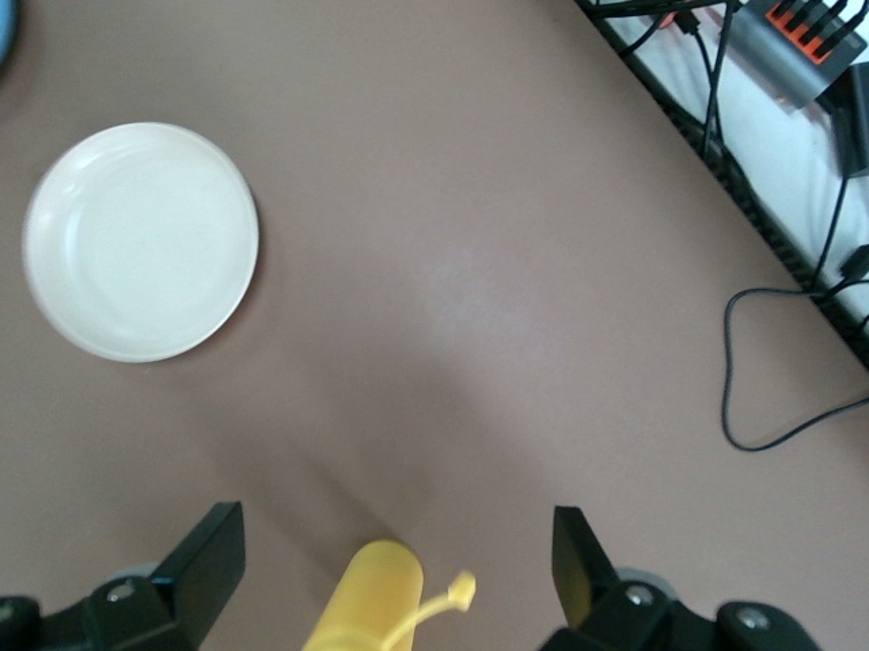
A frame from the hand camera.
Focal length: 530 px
Prompt: Along the approach direction, how far is the yellow squeeze bottle past the fingertips (centimetres)? Number only.
Response: 14.7

Prompt: Which way is the yellow squeeze bottle from the fingertips, left or right, and how far (centimetres)?
Response: left 2.8

Prompt: From the gripper's perspective, how far above or below its aim is the yellow squeeze bottle (centimetres)?
Response: down 13.7

